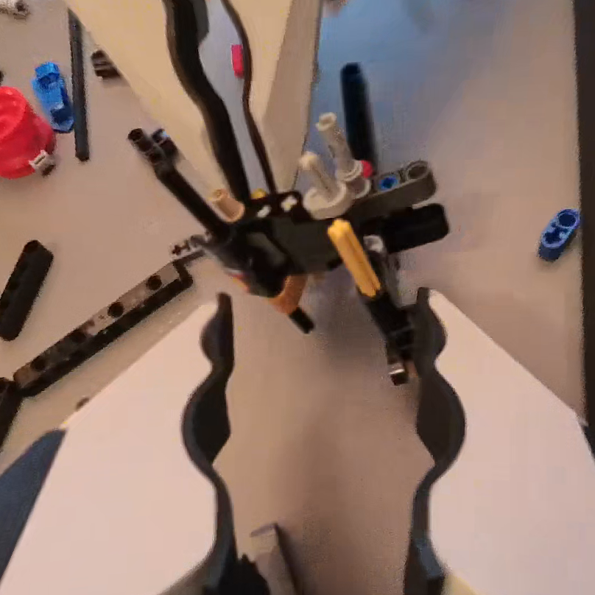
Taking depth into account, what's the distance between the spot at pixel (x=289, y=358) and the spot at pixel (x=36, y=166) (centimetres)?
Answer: around 14.2 centimeters
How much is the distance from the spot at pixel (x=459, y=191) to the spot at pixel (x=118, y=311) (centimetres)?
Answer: around 12.6 centimeters
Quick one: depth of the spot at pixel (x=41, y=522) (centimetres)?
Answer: around 7.5 centimeters
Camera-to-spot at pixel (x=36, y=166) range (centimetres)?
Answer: around 25.7 centimeters
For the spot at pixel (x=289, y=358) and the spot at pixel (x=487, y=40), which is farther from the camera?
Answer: the spot at pixel (x=487, y=40)
